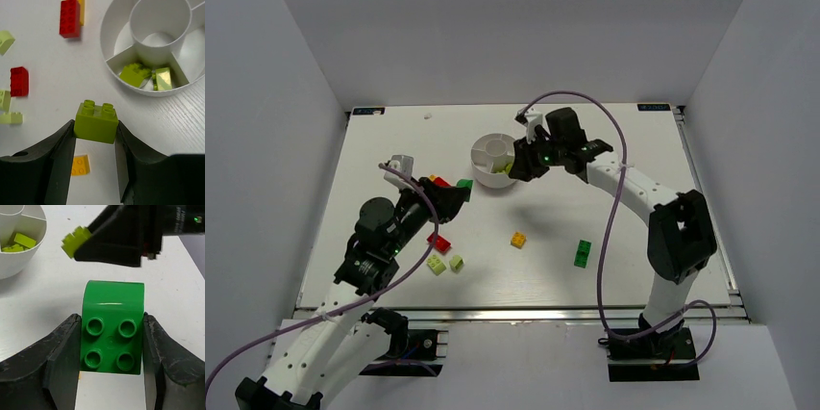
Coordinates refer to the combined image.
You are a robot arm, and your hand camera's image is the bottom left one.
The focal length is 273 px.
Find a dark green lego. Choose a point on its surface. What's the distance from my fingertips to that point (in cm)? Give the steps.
Where the fingertips would meet: pixel (112, 321), depth ≈ 14.9 cm
Dark green lego: pixel (112, 328), depth ≈ 13.6 cm
Ahead = object depth - fingertip depth = 13.6 - 14.9 = -1.3 cm
Right of the fingertips ≈ 0.0 cm
Down from the fingertips ≈ 0.2 cm
Distance = sqrt(ahead^2 + right^2 + down^2) = sqrt((-1.3)^2 + 0.0^2 + 0.2^2) = 1.3 cm
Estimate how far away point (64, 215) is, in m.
0.59
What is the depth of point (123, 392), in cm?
45.8
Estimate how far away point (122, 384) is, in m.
0.47
